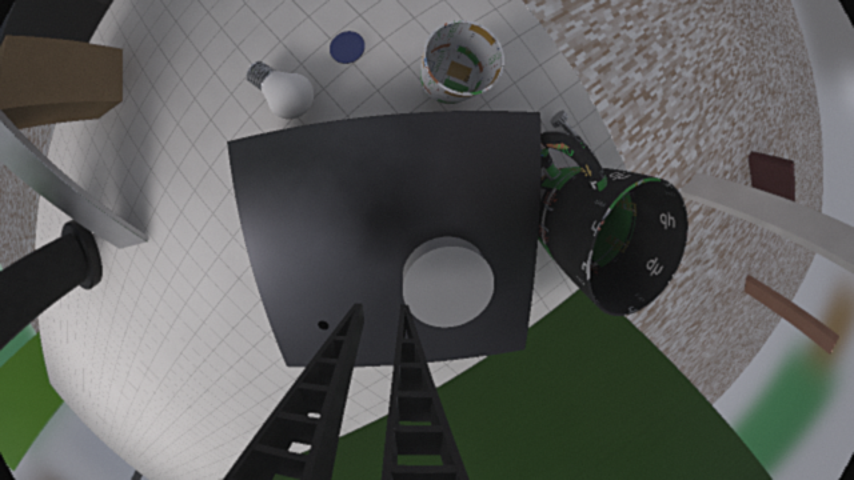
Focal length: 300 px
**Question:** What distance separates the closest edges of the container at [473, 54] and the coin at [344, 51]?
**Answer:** 4.1cm

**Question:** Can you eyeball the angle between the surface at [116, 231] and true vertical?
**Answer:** 44 deg

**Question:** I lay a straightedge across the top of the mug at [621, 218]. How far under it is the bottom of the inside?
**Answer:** 9.5cm

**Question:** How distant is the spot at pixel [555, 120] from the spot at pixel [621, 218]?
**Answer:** 8.7cm

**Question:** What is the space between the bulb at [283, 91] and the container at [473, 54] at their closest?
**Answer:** 7.0cm

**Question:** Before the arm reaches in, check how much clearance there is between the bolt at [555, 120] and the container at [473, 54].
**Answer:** 6.0cm

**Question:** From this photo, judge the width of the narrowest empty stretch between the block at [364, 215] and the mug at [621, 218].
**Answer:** 0.5cm

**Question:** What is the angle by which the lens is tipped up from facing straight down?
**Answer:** 20 deg

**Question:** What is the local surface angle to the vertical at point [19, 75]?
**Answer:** 0 deg

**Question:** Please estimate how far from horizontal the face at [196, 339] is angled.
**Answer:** 0 deg

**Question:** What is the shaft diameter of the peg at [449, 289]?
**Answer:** 4.8cm

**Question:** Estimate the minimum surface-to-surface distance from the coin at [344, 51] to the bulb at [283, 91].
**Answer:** 2.4cm

